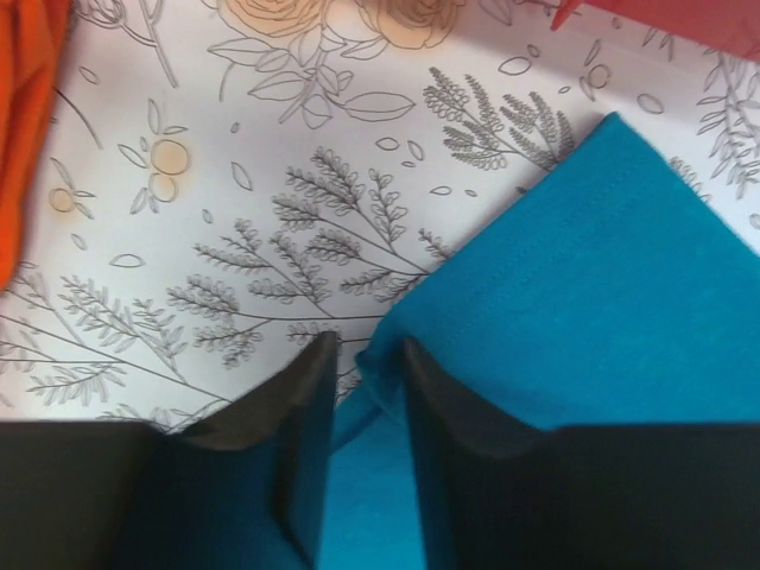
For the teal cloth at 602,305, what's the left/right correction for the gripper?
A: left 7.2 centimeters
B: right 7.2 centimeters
B
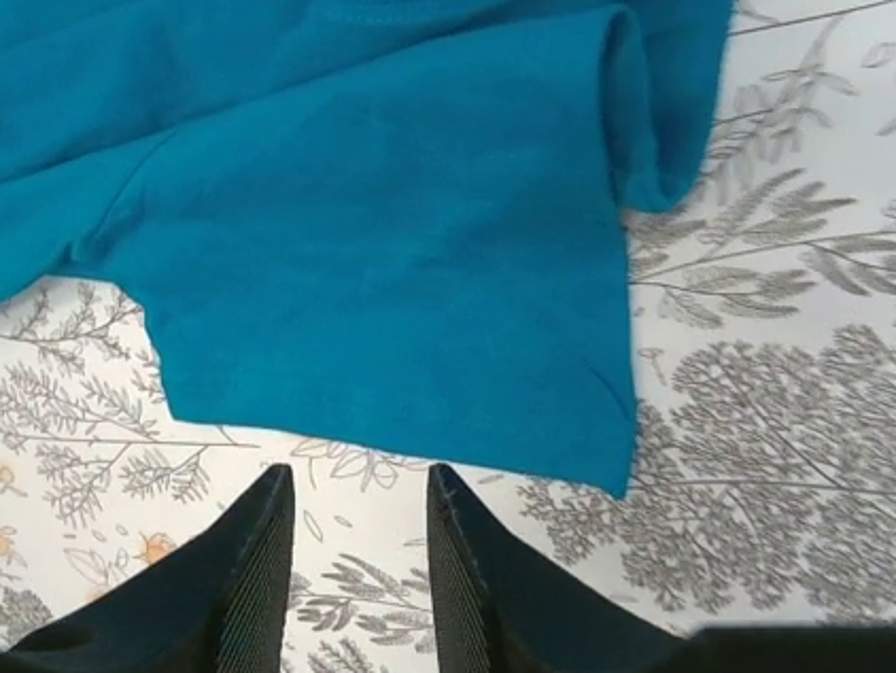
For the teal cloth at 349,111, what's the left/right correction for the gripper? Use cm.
left 0.3 centimeters
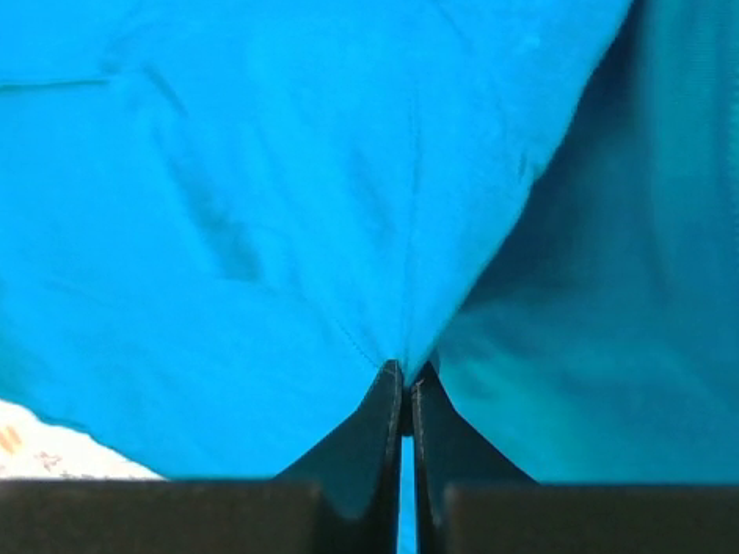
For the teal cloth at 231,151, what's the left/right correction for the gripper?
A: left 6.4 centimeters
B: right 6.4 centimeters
A
